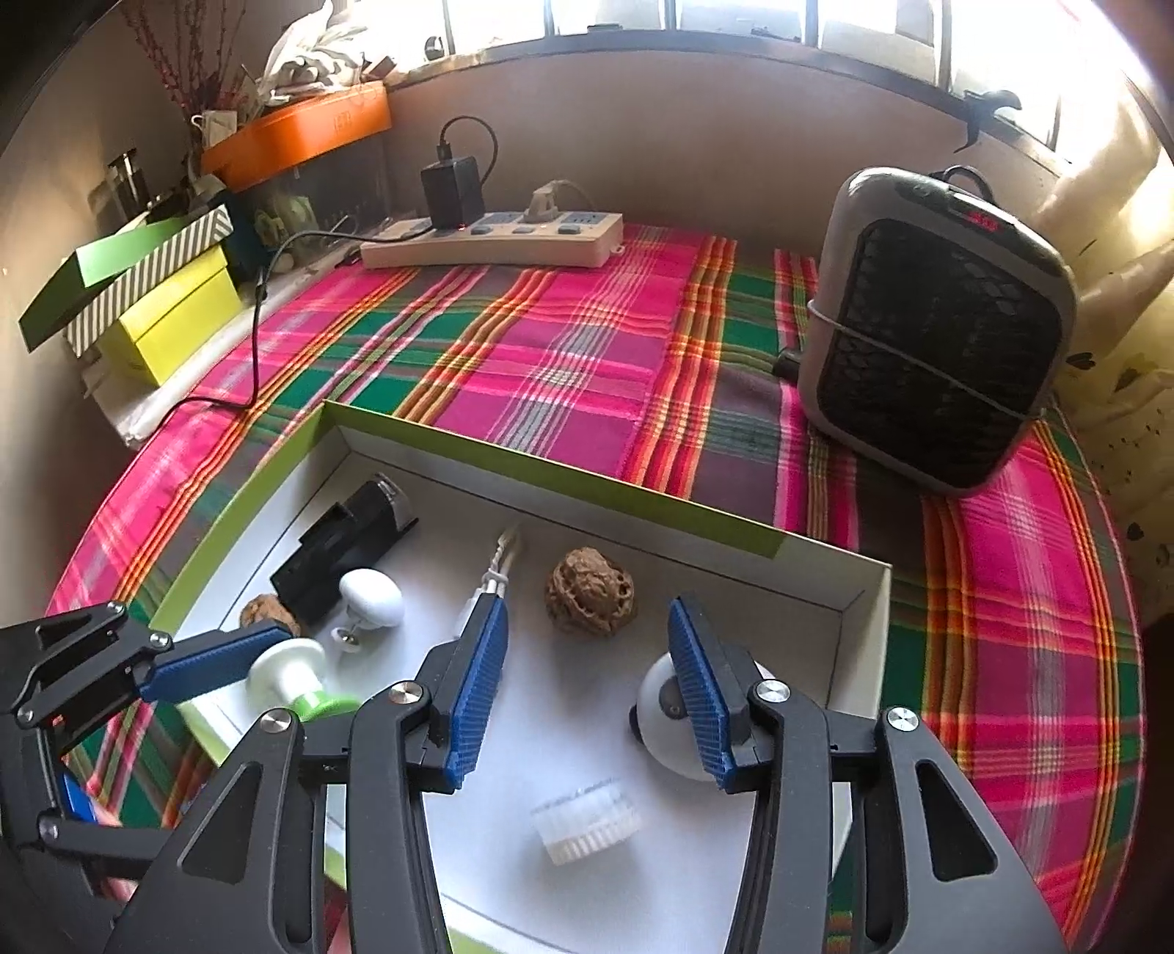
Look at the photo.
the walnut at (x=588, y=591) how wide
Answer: Around 2.7 centimetres across.
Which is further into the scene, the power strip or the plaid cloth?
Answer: The power strip is the farther one.
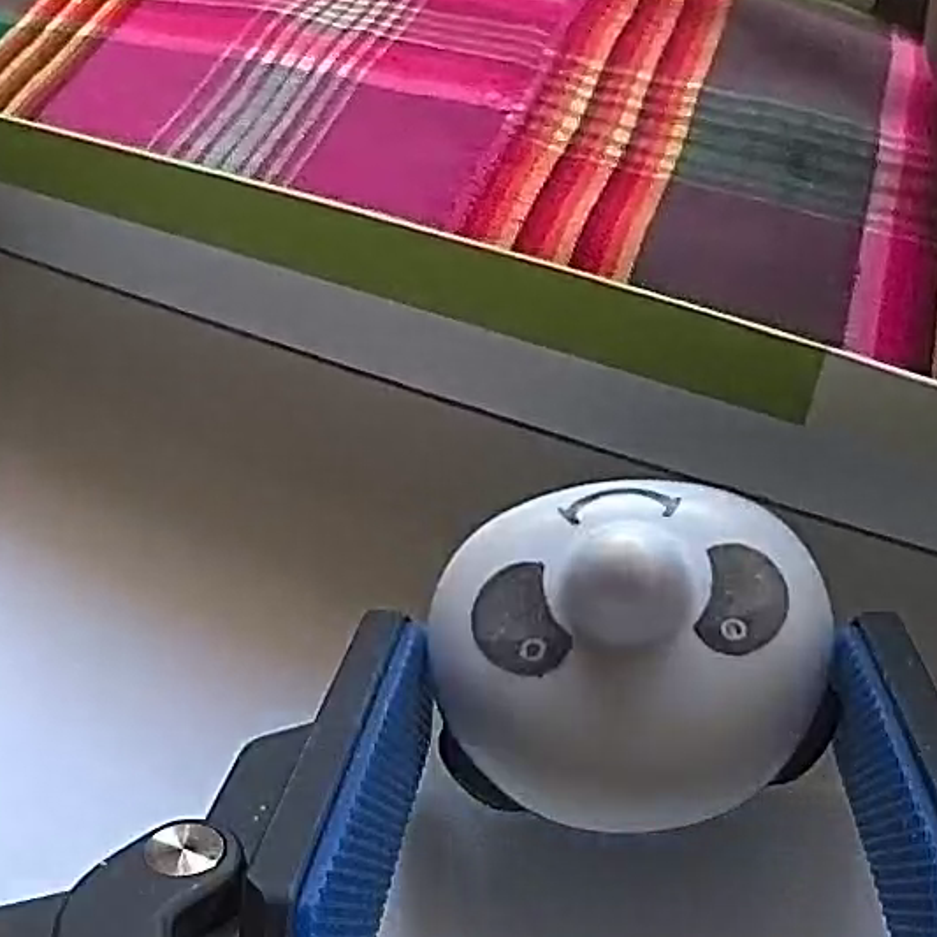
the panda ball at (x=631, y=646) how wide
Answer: Around 4.3 centimetres across.
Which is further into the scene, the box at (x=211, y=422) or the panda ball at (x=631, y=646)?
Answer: The box is the farther one.
